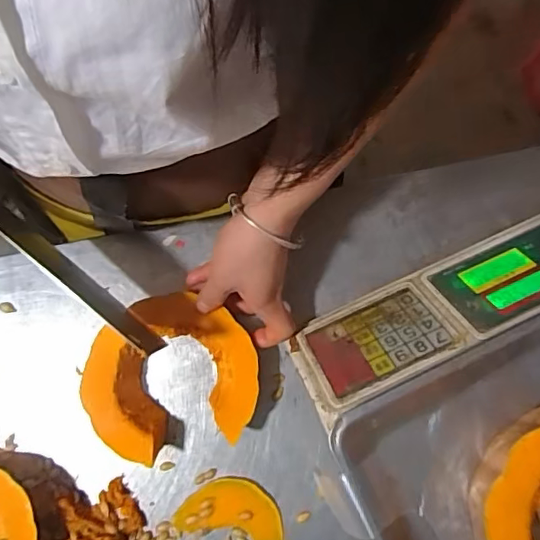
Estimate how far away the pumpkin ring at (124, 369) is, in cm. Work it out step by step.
Edge pixels: (79, 382), (259, 381)
True size ≈ 15.3 cm
Apparent size = √((259 - 79)² + (382 - 381)²) = 180 px
Focal length ≈ 520 px
Depth = focal length · true size / apparent size = 520 · 15.3 / 180 = 44.2 cm
